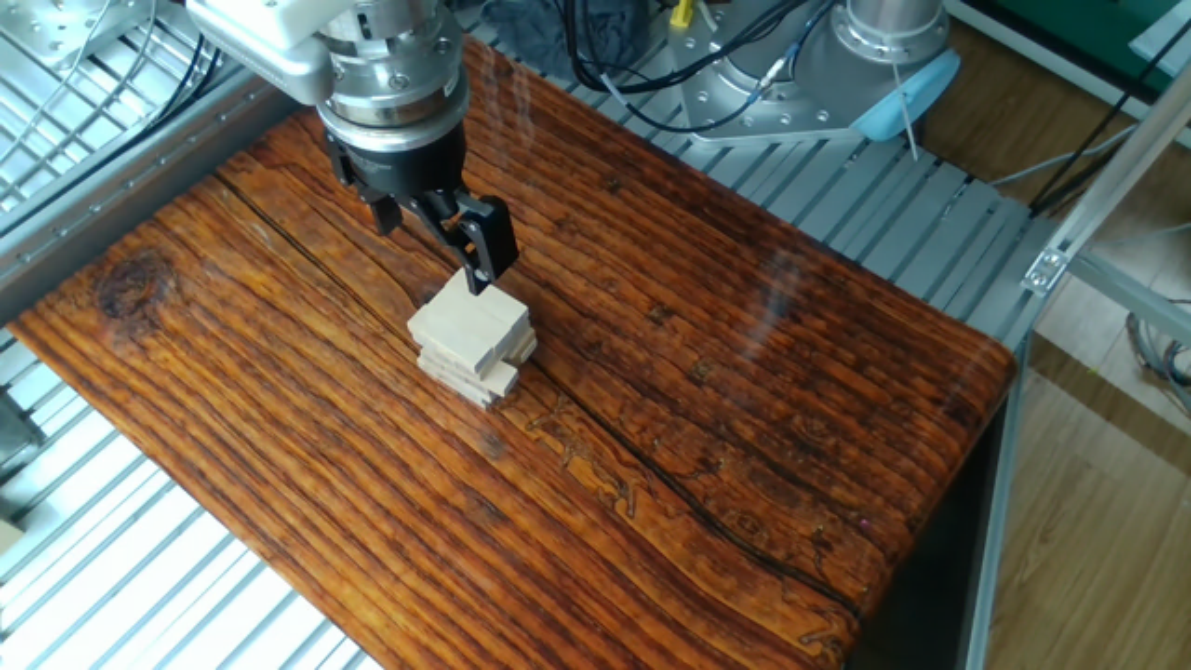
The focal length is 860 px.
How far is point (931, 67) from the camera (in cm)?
83.7
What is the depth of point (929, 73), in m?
0.837
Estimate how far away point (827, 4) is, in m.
0.886
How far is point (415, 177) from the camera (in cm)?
51.8
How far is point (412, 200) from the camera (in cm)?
55.5
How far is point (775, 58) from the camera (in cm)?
94.1
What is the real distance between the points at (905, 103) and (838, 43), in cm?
8.9
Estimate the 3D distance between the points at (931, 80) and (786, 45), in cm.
15.6
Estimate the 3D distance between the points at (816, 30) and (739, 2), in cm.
9.7
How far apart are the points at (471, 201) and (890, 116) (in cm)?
50.8
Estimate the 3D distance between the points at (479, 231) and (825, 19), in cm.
53.1
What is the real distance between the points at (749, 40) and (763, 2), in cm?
5.3
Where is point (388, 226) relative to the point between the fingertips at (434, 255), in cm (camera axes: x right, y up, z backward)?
-3.7, 2.3, -0.6
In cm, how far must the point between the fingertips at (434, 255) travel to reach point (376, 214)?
5.1
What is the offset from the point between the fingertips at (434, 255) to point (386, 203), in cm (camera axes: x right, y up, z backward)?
-3.4, 3.8, 1.1
